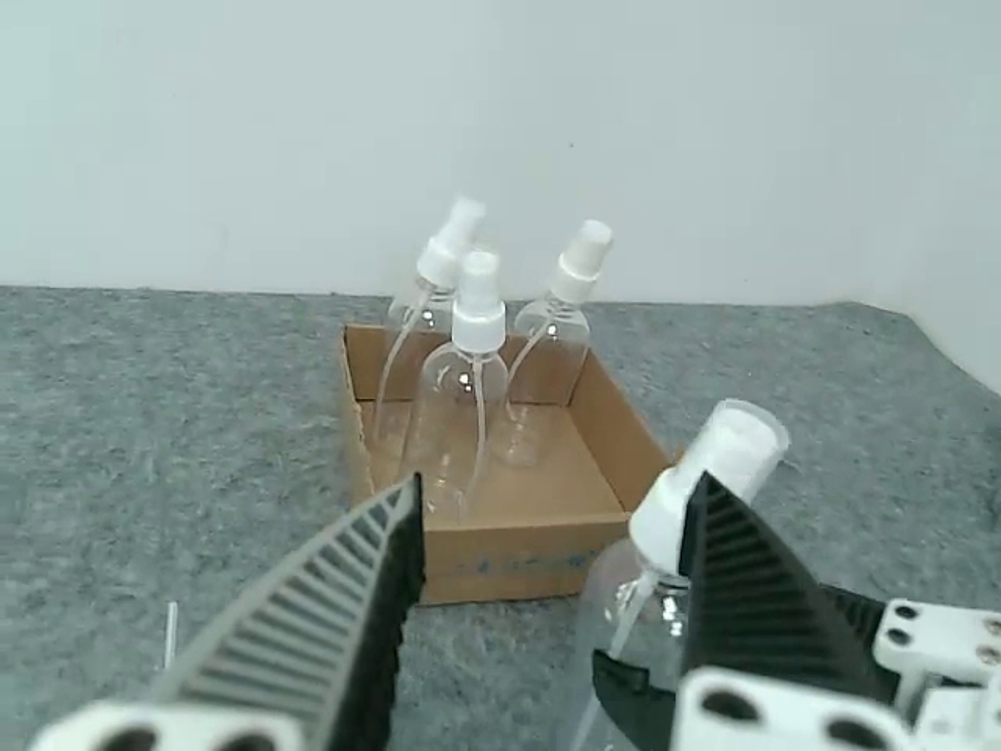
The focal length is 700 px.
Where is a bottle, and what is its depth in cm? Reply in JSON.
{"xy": [463, 376], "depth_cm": 31.4}
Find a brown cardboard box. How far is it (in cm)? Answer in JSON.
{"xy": [534, 532], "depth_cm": 30.6}
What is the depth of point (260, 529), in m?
0.335
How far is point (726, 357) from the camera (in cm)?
60.3
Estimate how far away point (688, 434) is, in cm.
49.0
